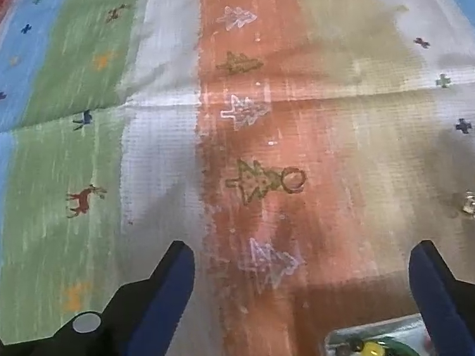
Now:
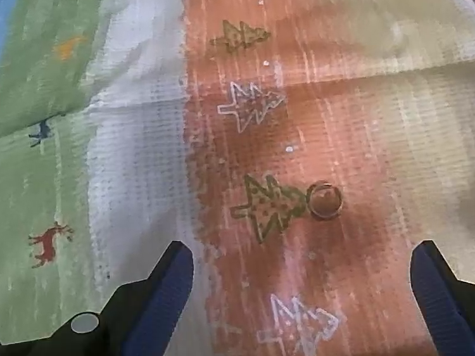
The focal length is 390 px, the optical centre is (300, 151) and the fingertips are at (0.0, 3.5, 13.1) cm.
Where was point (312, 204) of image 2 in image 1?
[285, 182]
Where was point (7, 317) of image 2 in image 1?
[38, 255]
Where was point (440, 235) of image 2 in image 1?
[377, 210]
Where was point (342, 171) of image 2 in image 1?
[307, 161]
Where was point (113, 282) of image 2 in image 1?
[134, 228]
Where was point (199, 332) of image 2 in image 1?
[197, 261]
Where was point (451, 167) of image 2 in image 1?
[389, 164]
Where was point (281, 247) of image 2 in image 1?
[260, 209]
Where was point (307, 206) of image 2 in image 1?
[281, 183]
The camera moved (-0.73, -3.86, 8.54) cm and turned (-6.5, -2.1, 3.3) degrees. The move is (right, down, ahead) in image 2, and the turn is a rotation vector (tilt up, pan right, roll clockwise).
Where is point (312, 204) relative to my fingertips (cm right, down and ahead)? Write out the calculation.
In image 1: (285, 182)
Lens distortion: small
Corrected for the turn = (285, 182) rotated by (6.5, 2.1, -3.3) degrees = (300, 138)
Disparity in y = 138 − 204 = -66 px
Pixels from centre = 138 − 151 = -13 px
Depth = (focal length × move down − pixels from centre × move ahead) / disparity = (390 × (-3.86) − (-13) × 8.54) / (-66) = (-1505.4 − (-111.02)) / (-66) = -1394.38 / (-66) = 21.1 cm
Right of the camera = (x − centre x) × depth / focal length = (312 − 300) × 21.1 / 390 = 0.6 cm
Down from the camera = (y − centre y) × depth / focal length = (204 − 151) × 21.1 / 390 = 2.9 cm
From the fingertips = (right, down, depth) − fingertips = (0.6, 2.9, 21.1) − (0.0, 3.5, 13.1) = (0.6, -0.6, 8.0) cm
Between the fingers? no
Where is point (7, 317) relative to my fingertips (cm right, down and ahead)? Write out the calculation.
In image 1: (38, 255)
Lens distortion: too large to triangulate
Depth by eye ≈ 17.0 cm
Right of the camera ≈ -17.8 cm
Down from the camera ≈ 10.1 cm
From the fingertips = (right, down, depth) − fingertips = (-17.8, 10.1, 17.0) − (0.0, 3.5, 13.1) = (-17.8, 6.6, 3.9) cm
Between the fingers? no
